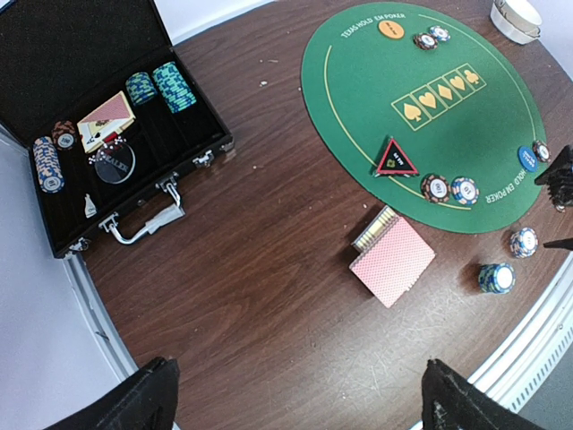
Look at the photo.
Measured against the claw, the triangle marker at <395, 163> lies right.
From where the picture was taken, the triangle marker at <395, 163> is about 387 mm away.
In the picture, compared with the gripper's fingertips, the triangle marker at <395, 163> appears higher.
